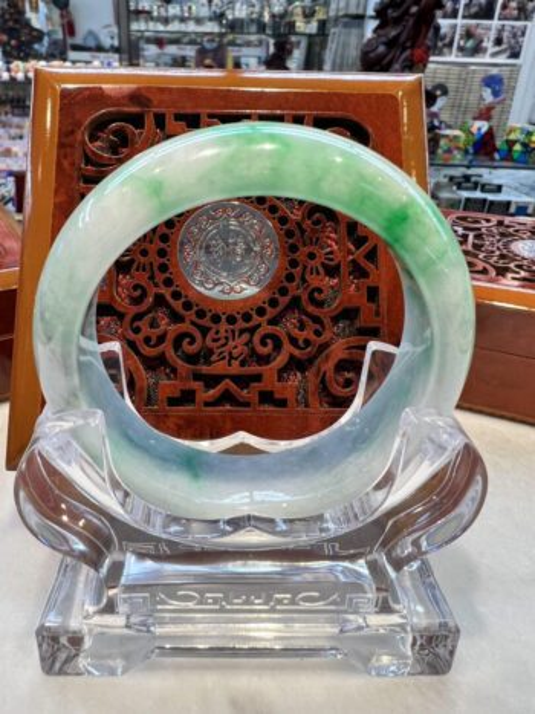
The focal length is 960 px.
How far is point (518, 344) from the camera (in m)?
0.228
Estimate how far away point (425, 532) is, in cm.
16.2
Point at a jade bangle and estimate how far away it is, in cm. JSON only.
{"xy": [239, 178], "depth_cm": 14.7}
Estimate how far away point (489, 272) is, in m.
0.234
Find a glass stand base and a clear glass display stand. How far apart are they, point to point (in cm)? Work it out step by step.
Glass stand base: at (248, 613), depth ≈ 16.6 cm
Clear glass display stand: at (249, 557), depth ≈ 17.2 cm
Difference in the image plane ≈ 0.9 cm
Depth difference = 17.2 - 16.6 = 0.6 cm
Distance = √(difference in the image plane² + depth difference²) = √(0.9² + 0.6²) = 1.1 cm
